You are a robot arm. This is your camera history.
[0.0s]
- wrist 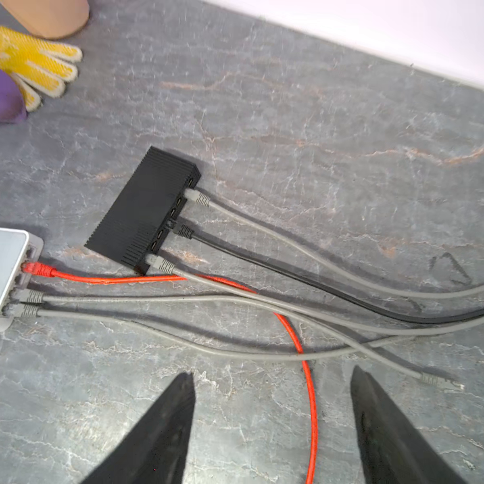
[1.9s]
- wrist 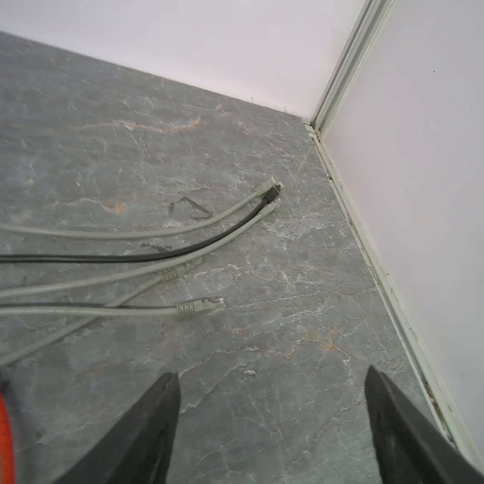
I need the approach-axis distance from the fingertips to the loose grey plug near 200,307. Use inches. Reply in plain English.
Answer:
4.9 inches from the fingertips.
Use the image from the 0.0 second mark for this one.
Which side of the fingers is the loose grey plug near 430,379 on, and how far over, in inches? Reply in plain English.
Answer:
6.3 inches to the right or so.
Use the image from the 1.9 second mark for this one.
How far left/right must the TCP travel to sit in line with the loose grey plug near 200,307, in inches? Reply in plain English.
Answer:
2.4 inches to the left, roughly.
